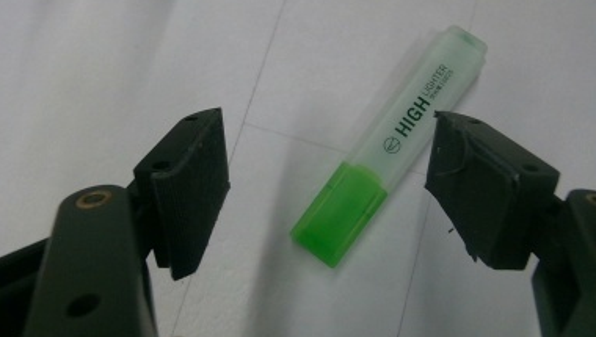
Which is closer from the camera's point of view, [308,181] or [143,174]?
[143,174]

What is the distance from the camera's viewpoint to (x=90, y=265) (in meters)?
0.059

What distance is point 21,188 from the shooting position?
0.164 meters

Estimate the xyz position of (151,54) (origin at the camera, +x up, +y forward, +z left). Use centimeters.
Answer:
(5.7, 17.1, 7.3)

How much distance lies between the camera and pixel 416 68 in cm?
16.0

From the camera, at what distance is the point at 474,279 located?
144 millimetres

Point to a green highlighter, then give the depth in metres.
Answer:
(385, 162), 0.141 metres

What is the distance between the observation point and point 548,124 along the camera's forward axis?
0.153 metres

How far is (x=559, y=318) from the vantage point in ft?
0.211

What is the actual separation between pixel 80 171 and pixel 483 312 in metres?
0.193

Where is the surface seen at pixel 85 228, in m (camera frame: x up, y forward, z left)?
(-0.012, 0.067, 0.041)

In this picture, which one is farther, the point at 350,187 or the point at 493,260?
the point at 350,187

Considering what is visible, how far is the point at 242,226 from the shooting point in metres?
0.154

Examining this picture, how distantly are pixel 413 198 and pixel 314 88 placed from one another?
68mm

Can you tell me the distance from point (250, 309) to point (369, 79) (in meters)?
0.118

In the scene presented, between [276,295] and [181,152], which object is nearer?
[181,152]

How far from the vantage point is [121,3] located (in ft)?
0.577

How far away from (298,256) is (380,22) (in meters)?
0.118
